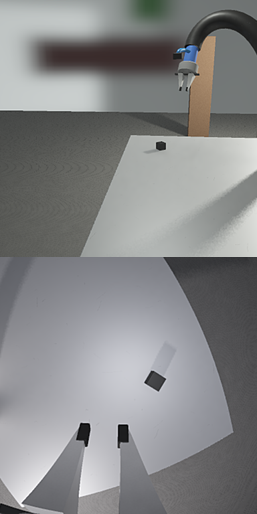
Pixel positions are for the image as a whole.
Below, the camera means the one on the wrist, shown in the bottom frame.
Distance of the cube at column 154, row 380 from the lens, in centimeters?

35.3 centimeters

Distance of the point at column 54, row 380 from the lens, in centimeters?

37.2 centimeters

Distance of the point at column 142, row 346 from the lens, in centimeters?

37.5 centimeters

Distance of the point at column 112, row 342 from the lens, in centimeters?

37.0 centimeters

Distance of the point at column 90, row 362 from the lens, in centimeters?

37.2 centimeters

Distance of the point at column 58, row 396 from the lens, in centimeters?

37.7 centimeters

